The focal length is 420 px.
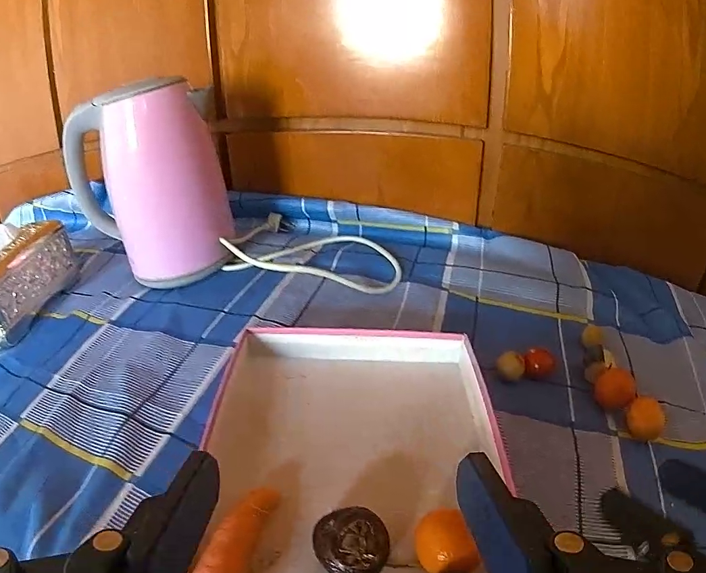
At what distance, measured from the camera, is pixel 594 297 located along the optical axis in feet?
1.402

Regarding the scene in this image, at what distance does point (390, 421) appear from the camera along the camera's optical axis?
0.290 m

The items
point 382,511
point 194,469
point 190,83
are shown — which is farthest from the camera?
point 190,83

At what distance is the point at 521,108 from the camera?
1.527ft

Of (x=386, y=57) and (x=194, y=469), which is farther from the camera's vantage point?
(x=386, y=57)

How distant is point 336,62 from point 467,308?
35.6 cm

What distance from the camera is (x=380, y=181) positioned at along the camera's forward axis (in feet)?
1.851

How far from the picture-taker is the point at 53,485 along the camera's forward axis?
220 mm

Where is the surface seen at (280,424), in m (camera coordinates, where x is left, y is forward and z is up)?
(0.052, 0.285, -0.099)

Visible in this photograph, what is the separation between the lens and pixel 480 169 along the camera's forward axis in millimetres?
523

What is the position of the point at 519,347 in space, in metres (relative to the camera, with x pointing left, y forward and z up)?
(-0.161, 0.377, -0.055)

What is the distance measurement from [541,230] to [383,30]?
33.9 centimetres

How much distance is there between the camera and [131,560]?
6.0 cm

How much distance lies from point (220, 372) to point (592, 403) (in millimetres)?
329

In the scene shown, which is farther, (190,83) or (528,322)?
(190,83)

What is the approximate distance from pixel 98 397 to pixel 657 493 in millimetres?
474

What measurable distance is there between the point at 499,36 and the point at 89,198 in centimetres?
54.4

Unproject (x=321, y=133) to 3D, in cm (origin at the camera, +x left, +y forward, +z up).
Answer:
(4.1, 54.7, 21.3)

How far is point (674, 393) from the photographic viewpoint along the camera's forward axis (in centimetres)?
31.3

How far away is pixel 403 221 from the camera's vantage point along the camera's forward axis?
0.569 meters

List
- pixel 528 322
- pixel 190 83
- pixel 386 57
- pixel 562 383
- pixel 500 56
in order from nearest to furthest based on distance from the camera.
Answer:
pixel 562 383 < pixel 528 322 < pixel 500 56 < pixel 386 57 < pixel 190 83

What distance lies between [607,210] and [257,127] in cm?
50.7

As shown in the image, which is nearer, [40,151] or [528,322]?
[528,322]
